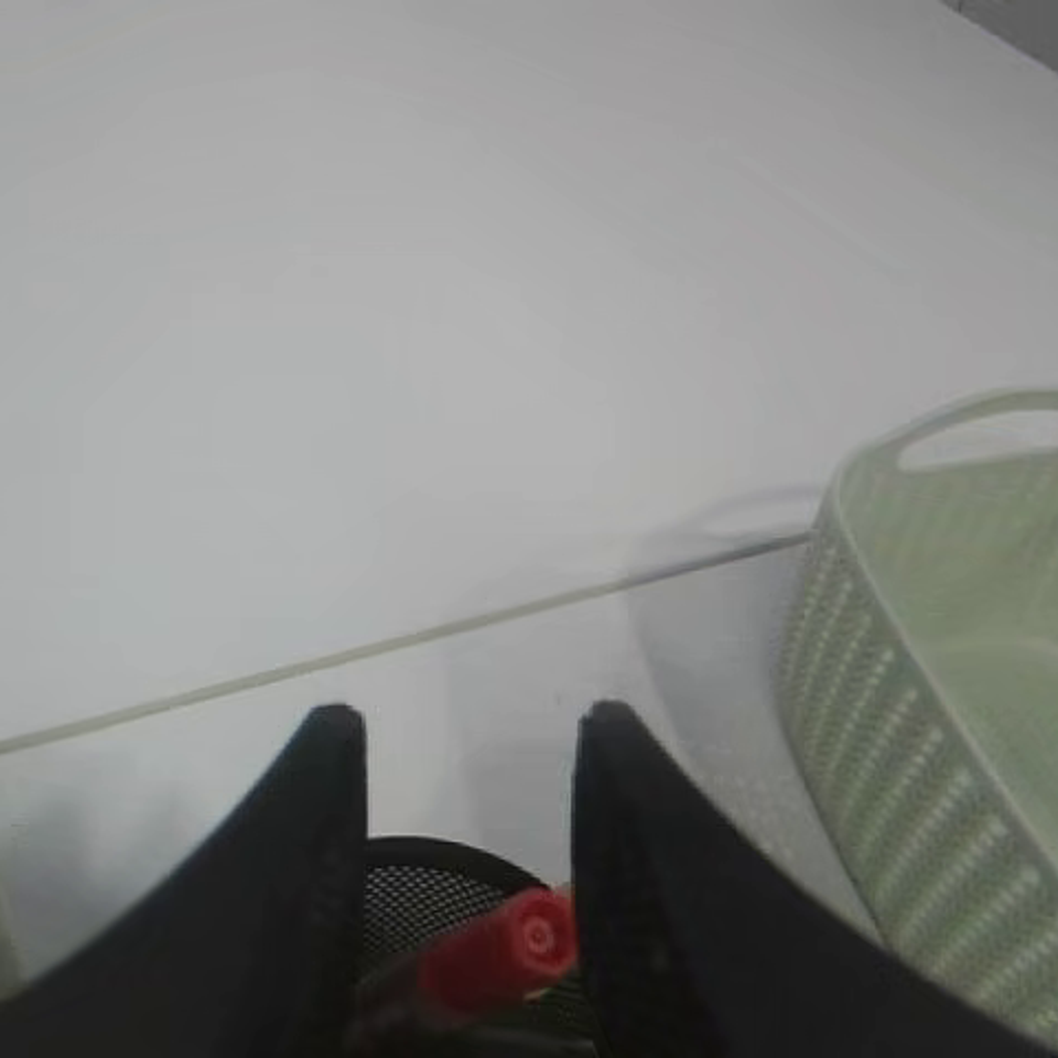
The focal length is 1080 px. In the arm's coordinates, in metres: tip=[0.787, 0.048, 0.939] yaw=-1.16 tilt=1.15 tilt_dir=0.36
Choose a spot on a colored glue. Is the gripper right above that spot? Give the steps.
Colored glue: pixel (497, 955)
Spot straight below the gripper: (412, 1021)
Offset right in the picture ≈ 0.010 m
Offset up in the picture ≈ 0.003 m
Picture right, in the arm's axes = (cos(yaw), sin(yaw)) = (cos(-1.16), sin(-1.16)) = (0.399, -0.917)
Picture up, in the arm's axes = (-sin(yaw), cos(yaw)) = (0.917, 0.399)
Move = offset right * picture right + offset up * picture up = 0.010 * (0.399, -0.917) + 0.003 * (0.917, 0.399) = (0.007, -0.008) m
New position = tip + move = (0.787, 0.048) + (0.007, -0.008) = (0.794, 0.040) m
Distance to move = sqrt(0.007^2 + (-0.008)^2) = 0.011 m
Lined up (within 0.02 m)? 0.011 < 0.02, so yes
